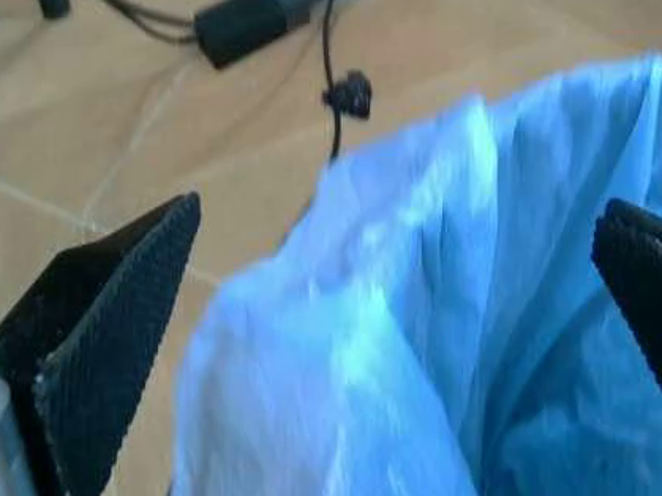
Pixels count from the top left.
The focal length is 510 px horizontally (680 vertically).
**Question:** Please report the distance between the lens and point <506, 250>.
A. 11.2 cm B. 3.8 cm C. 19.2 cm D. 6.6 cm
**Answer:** C. 19.2 cm

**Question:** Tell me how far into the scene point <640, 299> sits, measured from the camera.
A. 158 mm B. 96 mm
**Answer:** B. 96 mm

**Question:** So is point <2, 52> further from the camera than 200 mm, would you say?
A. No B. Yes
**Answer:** B. Yes

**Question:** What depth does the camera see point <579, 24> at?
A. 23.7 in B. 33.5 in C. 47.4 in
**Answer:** A. 23.7 in

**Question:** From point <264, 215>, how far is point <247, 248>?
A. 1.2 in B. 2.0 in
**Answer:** A. 1.2 in

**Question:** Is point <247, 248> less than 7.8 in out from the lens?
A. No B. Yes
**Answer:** A. No

